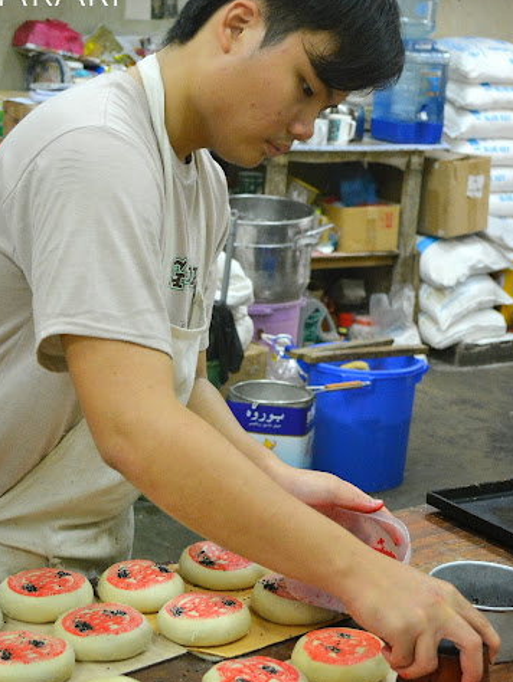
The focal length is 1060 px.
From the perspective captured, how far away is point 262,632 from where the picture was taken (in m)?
1.54

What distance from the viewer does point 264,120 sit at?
1384mm

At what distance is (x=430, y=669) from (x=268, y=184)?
426cm

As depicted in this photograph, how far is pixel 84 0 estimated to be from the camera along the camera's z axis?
5.33 m

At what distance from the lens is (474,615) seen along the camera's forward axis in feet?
4.18

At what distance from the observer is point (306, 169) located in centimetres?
619

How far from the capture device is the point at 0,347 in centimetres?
151

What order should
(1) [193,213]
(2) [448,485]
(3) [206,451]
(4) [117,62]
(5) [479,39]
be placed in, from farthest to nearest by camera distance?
(5) [479,39], (4) [117,62], (2) [448,485], (1) [193,213], (3) [206,451]

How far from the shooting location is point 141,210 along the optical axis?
125cm

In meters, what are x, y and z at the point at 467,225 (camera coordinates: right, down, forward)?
(1.14, -0.63, 5.78)

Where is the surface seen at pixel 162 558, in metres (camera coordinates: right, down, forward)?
(-0.31, 0.72, 3.51)

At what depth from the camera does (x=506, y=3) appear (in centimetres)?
687

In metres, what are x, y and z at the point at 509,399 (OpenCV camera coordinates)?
(1.29, 0.30, 5.47)

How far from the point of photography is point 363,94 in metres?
1.55

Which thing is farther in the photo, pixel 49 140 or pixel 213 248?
pixel 213 248

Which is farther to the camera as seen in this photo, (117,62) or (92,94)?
(117,62)

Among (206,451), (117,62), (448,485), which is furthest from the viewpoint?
(117,62)

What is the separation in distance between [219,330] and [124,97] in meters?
2.50

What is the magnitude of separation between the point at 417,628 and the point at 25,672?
19.3 inches

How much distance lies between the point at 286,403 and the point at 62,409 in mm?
2326

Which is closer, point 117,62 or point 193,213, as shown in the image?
point 193,213

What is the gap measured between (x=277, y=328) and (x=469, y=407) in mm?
1179

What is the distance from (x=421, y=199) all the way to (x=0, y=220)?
15.5 feet
